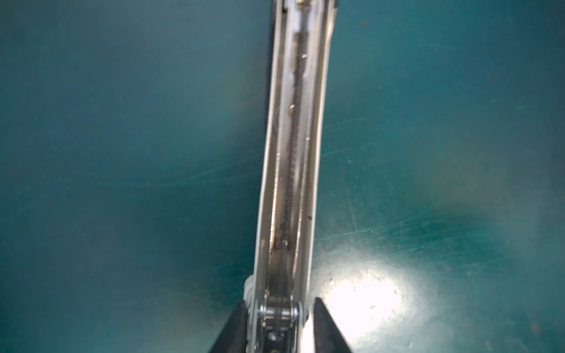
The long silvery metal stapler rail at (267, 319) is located 12 mm from the end effector's fingertips.
